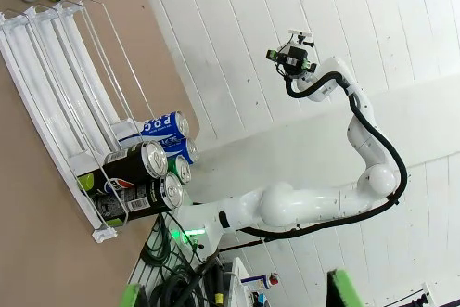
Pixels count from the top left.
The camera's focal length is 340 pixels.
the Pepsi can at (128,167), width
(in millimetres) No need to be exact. 54mm.
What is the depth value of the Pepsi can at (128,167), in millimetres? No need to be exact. 440mm.
